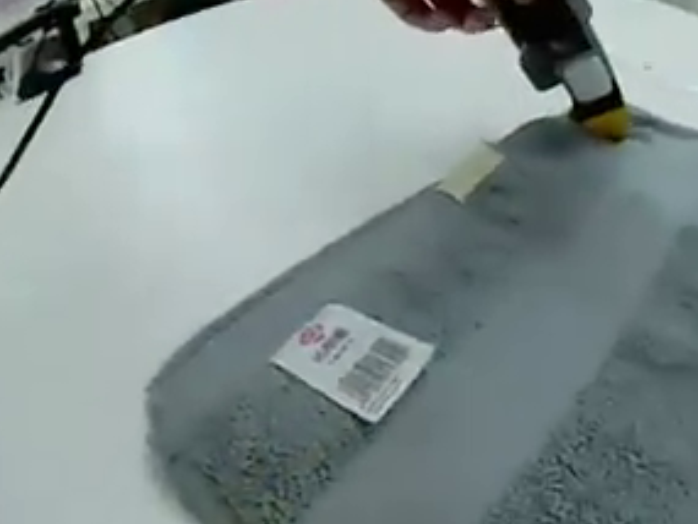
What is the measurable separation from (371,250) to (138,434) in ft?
0.365

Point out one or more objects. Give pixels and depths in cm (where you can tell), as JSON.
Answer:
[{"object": "white table", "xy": [118, 241], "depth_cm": 26.0}, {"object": "barcode label", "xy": [356, 358], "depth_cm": 16.1}, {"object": "cable", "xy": [15, 157]}, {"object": "grey towel", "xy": [535, 412], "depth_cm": 13.8}]

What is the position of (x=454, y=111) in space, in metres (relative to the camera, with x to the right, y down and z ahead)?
(0.069, -0.104, 0.335)

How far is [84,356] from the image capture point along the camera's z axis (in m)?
0.197

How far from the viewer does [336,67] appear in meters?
0.432

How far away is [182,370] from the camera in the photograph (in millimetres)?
170

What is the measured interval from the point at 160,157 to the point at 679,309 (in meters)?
0.309

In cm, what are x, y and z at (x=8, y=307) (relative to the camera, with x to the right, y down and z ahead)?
(-18.2, 1.4, 23.5)

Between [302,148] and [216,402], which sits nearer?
[216,402]

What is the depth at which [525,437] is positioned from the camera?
0.132 meters

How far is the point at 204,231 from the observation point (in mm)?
251

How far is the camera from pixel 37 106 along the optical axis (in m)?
0.537

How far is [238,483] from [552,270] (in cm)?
13.3

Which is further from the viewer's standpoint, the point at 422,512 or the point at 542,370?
the point at 542,370

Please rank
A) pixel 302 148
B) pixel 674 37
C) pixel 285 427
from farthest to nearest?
pixel 674 37, pixel 302 148, pixel 285 427

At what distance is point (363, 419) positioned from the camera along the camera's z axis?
0.144m

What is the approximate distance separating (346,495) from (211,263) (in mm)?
134

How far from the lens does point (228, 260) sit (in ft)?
0.750
